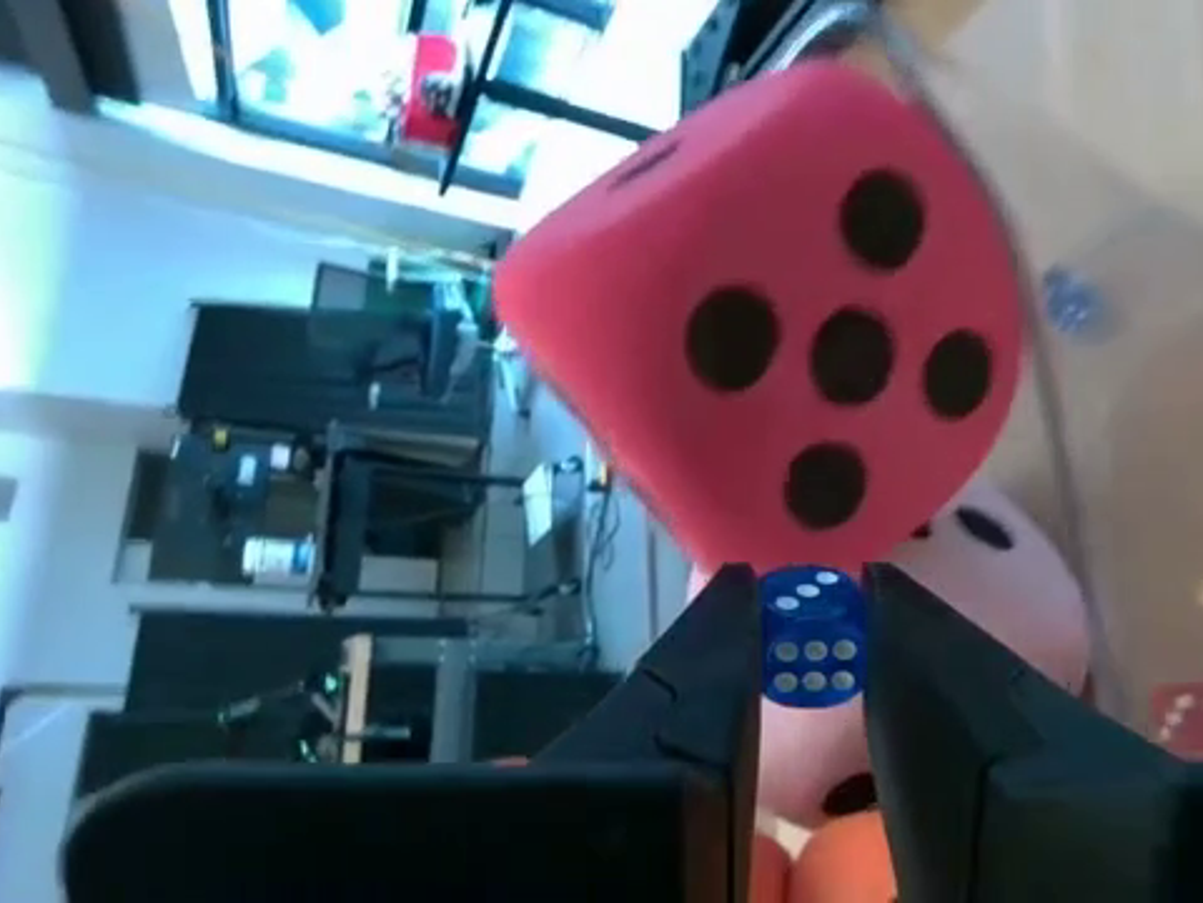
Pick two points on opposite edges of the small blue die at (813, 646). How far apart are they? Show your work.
Physical size ≈ 1.7 cm
Edge pixels: (811, 567), (815, 707)
Size in the image = sqrt((815 - 811)^2 + (707 - 567)^2) = 140 px
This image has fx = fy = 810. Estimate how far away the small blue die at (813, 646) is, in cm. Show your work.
Distance = focal length * physical size / size in the image = 810 * 1.7 / 140 = 9.8 cm
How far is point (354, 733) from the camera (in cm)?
259.1
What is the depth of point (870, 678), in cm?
9.0
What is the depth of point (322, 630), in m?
3.279
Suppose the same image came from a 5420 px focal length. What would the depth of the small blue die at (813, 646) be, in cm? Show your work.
Distance = focal length * physical size / size in the image = 5420 * 1.7 / 140 = 65.8 cm
